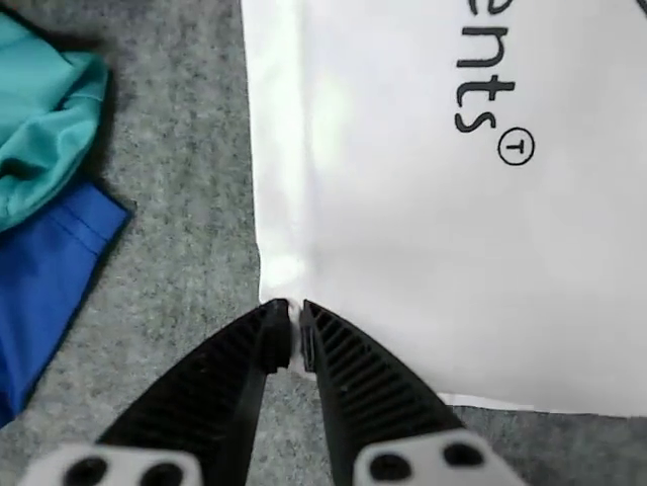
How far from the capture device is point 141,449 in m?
0.078

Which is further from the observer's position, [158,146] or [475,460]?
[158,146]

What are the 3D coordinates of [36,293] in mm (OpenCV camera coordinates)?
(-98, 20, 165)

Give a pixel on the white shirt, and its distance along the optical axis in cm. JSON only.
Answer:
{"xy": [425, 224], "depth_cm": 14.6}

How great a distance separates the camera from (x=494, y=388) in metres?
0.151

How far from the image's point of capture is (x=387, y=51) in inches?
5.44

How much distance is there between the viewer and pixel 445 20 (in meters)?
0.138

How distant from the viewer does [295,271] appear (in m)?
0.150

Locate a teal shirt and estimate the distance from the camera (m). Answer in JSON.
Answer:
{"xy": [40, 122], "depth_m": 0.150}

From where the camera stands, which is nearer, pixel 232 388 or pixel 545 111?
pixel 232 388

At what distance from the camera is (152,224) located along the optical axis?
0.532ft

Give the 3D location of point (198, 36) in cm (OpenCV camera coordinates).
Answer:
(-3.6, -6.5, 14.9)

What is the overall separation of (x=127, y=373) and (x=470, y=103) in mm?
152

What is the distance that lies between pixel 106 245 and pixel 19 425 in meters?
0.088

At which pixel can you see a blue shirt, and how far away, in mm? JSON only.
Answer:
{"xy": [47, 273], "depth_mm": 164}

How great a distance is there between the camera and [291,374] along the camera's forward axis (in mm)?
167

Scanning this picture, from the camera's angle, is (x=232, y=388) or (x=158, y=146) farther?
(x=158, y=146)

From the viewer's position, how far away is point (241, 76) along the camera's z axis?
15.0 centimetres

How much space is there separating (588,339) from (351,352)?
88mm

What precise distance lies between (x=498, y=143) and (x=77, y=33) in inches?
5.56
